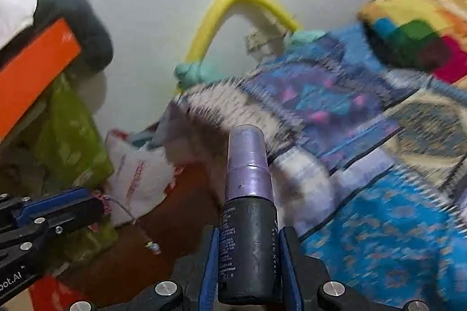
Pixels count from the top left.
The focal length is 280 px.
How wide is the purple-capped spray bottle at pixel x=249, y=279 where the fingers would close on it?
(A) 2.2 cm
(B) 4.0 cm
A
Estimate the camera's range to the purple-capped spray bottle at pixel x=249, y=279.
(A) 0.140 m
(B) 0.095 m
B
